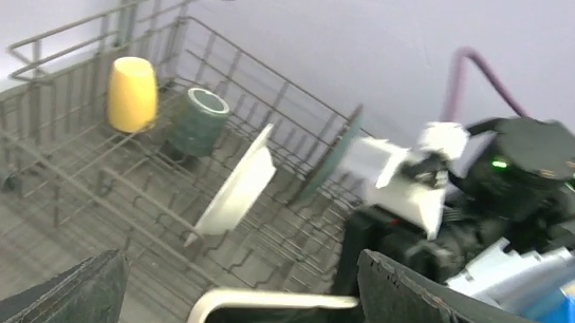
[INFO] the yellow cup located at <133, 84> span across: 7.5 centimeters.
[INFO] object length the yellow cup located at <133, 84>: 11.9 centimeters.
